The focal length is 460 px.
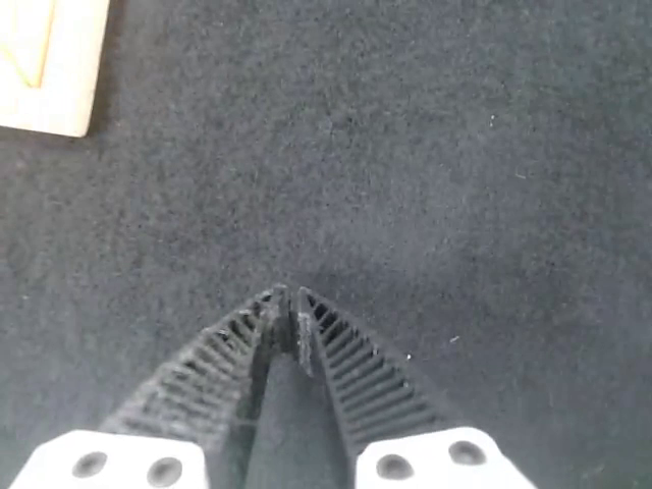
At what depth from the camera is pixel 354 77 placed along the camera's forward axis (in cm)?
14.6

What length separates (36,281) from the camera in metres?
0.140

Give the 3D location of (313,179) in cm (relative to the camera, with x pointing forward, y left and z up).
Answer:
(14.4, 0.2, 1.8)

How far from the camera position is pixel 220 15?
0.475 ft

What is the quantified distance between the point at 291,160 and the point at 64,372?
0.093 metres

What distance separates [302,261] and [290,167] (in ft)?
0.096

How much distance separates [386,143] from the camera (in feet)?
0.476

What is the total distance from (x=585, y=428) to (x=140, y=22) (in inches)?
7.25

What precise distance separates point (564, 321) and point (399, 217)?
6.1 centimetres

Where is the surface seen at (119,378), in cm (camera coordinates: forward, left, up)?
(14.0, 6.0, -4.2)

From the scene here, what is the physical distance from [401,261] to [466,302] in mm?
23

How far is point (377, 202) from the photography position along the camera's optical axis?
5.68 inches

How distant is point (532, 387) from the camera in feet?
0.470

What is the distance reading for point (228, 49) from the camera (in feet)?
0.474

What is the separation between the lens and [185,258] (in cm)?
14.2

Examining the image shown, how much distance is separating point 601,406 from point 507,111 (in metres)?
0.097

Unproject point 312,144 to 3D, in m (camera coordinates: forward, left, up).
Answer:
(0.144, 0.002, 0.029)

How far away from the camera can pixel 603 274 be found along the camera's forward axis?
14.6 cm
